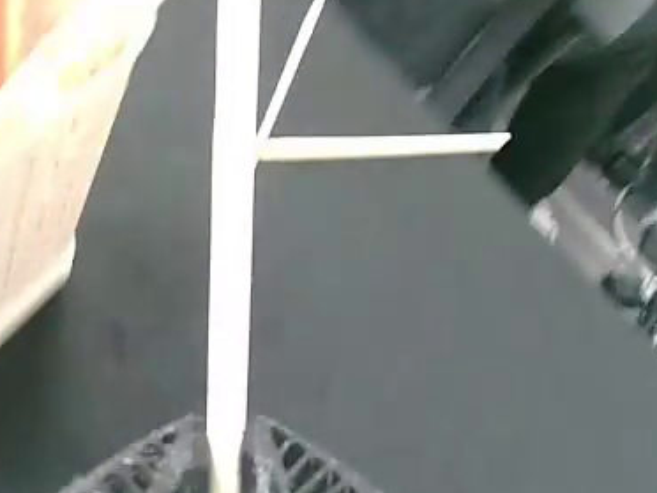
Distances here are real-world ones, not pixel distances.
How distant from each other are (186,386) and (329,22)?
0.327 metres

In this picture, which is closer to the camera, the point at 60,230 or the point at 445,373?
the point at 60,230

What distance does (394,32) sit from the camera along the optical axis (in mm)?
887

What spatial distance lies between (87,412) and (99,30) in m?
0.189

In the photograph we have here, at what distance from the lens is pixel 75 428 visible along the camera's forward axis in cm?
36.5

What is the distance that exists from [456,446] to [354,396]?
2.57 inches

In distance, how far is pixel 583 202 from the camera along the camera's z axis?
5.889 ft

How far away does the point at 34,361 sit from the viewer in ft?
1.235

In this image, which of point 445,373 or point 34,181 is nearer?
point 34,181

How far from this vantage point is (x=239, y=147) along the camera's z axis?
4.98 inches

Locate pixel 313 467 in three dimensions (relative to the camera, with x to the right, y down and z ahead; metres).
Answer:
(-0.002, 0.032, 0.116)

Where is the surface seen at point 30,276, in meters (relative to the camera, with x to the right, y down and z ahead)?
(-0.136, 0.014, 0.361)

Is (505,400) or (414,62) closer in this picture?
(505,400)

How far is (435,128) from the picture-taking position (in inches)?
23.41

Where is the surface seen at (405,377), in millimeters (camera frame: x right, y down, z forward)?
(44, 76, 463)

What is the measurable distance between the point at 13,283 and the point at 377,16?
629mm

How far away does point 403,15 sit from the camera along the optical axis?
2.867 feet

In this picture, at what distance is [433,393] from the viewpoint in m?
0.466

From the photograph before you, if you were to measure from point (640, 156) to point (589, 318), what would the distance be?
4.890ft

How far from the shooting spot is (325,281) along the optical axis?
0.479 m

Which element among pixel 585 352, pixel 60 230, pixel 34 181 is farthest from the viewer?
pixel 585 352

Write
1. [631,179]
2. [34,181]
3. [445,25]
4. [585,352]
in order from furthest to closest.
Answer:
[631,179] > [445,25] > [585,352] > [34,181]

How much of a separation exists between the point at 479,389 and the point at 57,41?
0.322 meters
